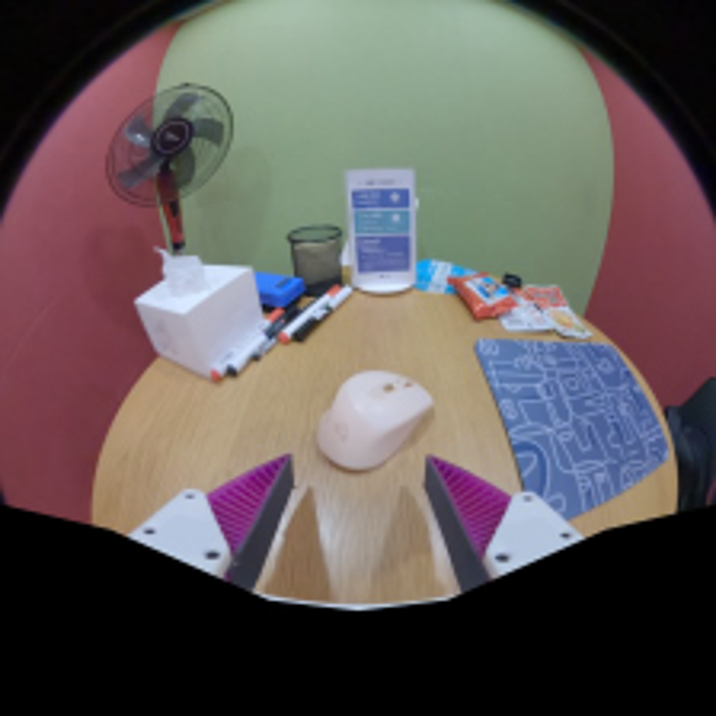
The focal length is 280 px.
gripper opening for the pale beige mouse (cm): 6.7
